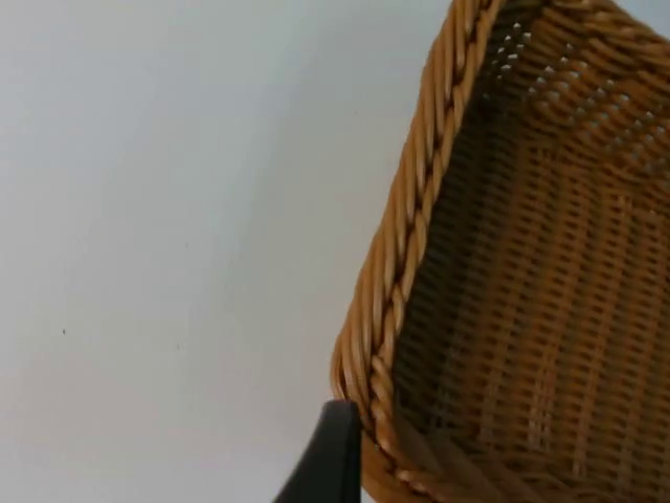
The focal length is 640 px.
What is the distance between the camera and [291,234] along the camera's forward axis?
254 millimetres

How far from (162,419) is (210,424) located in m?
0.017

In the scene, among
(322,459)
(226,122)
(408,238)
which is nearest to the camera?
(322,459)

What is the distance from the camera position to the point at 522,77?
0.860 feet

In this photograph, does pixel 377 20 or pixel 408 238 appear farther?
pixel 377 20

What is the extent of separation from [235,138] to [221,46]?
4.0 centimetres

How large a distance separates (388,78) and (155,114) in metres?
0.105

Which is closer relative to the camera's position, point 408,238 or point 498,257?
point 408,238

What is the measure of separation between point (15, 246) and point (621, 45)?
22.9 cm

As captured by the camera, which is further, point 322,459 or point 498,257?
point 498,257

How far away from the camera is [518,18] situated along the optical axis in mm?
240

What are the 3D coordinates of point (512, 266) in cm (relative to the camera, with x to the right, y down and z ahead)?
(7.2, 0.2, 26.6)

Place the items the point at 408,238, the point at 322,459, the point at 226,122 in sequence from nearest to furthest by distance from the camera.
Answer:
the point at 322,459, the point at 408,238, the point at 226,122

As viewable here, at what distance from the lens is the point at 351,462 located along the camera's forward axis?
0.093 m

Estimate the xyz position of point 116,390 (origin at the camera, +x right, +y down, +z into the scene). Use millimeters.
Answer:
(-76, 43, 220)

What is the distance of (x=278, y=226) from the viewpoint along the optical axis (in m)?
0.253

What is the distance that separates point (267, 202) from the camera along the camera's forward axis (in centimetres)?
25.4

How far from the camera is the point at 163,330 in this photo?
229 mm

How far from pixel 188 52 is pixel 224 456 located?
0.156m

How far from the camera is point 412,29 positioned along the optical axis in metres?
0.301

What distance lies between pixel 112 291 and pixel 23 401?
4.5 cm

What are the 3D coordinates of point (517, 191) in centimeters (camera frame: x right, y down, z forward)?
(7.6, -3.1, 27.4)

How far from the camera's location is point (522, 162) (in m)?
0.277
